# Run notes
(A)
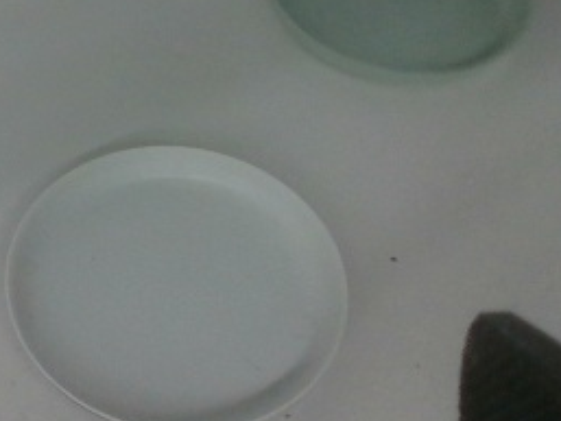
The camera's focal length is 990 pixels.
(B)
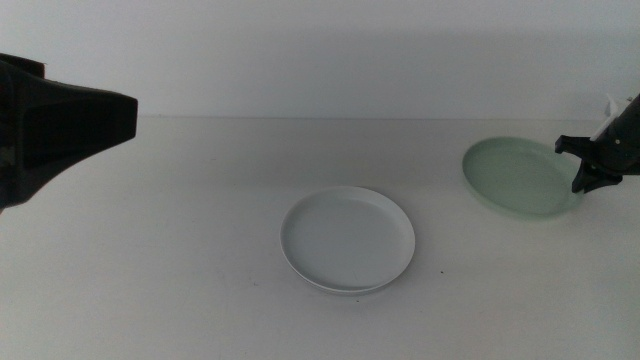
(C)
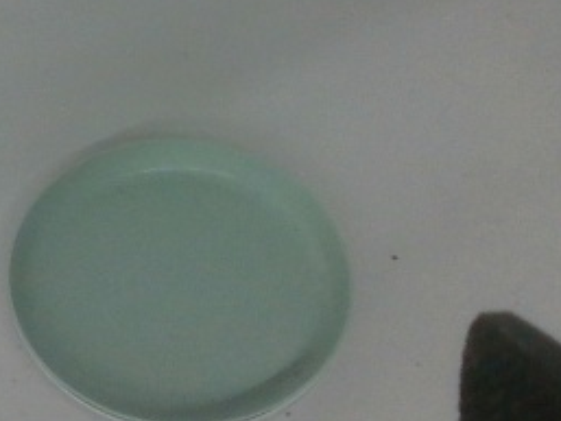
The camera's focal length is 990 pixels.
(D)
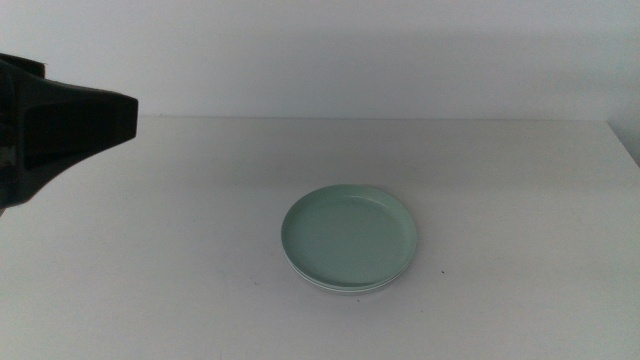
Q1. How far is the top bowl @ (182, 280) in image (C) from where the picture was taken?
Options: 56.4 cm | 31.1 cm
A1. 56.4 cm

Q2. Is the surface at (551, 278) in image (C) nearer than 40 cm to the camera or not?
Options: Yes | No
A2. No

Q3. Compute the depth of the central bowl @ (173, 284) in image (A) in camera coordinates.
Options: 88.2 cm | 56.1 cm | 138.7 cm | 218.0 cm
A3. 56.1 cm

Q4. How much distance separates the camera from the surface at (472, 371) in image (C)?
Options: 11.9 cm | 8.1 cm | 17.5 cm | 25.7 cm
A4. 11.9 cm

